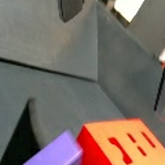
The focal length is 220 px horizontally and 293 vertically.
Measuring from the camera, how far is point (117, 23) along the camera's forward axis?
0.661 metres

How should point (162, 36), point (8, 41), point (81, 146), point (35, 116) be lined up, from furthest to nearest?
point (162, 36)
point (8, 41)
point (81, 146)
point (35, 116)

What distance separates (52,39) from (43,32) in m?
0.031

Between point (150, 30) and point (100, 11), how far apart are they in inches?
7.62

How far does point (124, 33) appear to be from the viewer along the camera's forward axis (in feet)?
2.117

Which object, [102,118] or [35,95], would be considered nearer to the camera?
[35,95]

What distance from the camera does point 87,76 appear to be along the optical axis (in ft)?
1.984

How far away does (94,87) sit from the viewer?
607 millimetres

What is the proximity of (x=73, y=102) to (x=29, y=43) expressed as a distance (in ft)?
0.411

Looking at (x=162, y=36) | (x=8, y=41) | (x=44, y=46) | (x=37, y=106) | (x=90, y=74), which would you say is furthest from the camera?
(x=162, y=36)

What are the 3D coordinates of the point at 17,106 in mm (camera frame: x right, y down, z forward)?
(-96, 27, 328)

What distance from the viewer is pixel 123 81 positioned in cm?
61.5

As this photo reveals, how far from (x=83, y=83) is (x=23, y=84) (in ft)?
0.699

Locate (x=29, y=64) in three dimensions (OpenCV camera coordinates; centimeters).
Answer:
(-10.2, -2.7, 43.2)

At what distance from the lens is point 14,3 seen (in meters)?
0.418

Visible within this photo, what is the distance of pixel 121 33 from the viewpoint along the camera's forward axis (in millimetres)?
649

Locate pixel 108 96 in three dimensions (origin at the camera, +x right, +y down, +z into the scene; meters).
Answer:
(0.075, 0.032, 0.624)

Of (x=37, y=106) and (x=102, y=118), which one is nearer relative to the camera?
(x=37, y=106)

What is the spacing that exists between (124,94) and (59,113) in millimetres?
270

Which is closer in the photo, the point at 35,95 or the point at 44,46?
the point at 35,95

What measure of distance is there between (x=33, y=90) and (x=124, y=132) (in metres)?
0.170

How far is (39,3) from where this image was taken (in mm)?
474

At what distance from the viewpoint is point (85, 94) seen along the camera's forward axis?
535 mm
